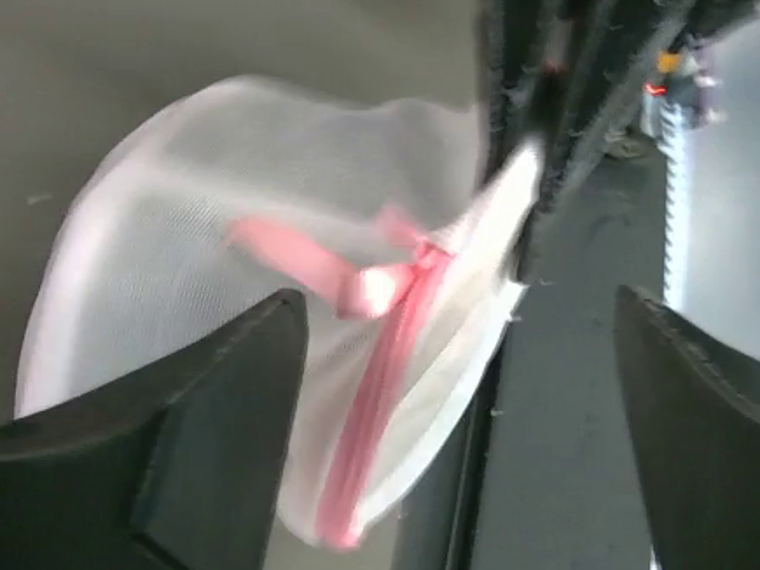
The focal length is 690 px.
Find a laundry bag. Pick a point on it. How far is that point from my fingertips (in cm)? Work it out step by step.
Where the fingertips would meet: pixel (457, 304), depth ≈ 14.9 cm
Laundry bag: pixel (177, 236), depth ≈ 17.8 cm
Ahead = object depth − fingertip depth = 17.8 − 14.9 = 2.9 cm
Right of the fingertips ≈ -7.3 cm
Down from the fingertips ≈ -1.4 cm
Total distance = √(ahead² + right² + down²) = √(2.9² + (-7.3)² + (-1.4)²) = 8.0 cm
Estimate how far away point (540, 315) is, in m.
0.391
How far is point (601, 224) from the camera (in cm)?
43.5
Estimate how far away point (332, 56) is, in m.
0.373
